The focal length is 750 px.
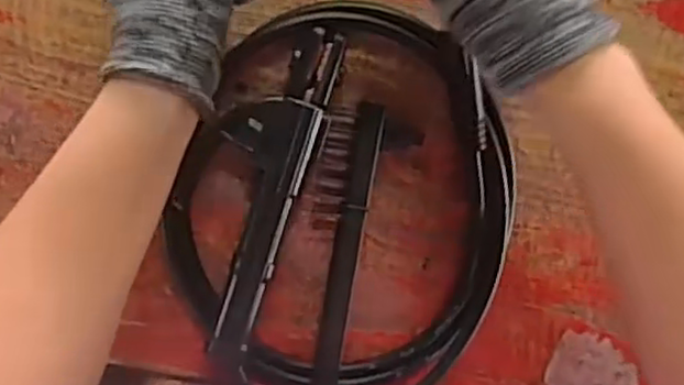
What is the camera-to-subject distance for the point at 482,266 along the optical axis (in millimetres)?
462

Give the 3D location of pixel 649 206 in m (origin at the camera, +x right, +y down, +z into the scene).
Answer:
(0.134, 0.006, 0.326)

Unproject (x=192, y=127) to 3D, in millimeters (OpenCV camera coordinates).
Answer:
(-72, -31, 363)

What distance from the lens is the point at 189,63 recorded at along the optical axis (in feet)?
1.115

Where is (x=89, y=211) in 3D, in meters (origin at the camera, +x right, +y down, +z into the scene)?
(-0.111, 0.009, 0.332)

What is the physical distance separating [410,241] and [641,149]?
0.177 m

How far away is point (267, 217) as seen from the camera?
16.82 inches

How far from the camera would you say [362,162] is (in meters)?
0.443

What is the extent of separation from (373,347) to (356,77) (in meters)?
0.168

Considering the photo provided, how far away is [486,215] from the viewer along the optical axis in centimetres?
45.9

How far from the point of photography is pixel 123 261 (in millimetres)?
353

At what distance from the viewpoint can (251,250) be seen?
0.430 metres

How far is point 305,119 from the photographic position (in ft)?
1.406

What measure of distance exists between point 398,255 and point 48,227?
219 millimetres

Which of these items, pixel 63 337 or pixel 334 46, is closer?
pixel 63 337

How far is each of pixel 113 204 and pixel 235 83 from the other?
14.6 centimetres

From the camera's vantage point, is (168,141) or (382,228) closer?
(168,141)

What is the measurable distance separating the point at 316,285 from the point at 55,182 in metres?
0.184

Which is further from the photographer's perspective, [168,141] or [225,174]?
[225,174]

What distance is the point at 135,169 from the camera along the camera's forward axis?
13.39 inches
